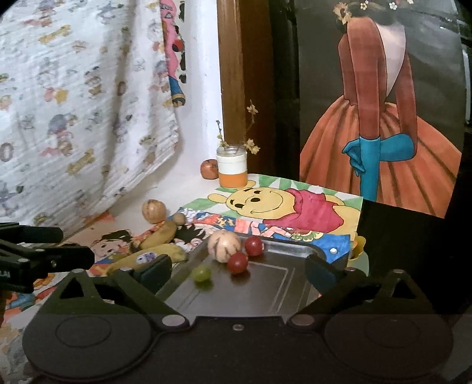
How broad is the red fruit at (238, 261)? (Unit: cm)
~3.2 cm
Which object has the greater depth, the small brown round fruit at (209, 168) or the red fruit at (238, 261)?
the small brown round fruit
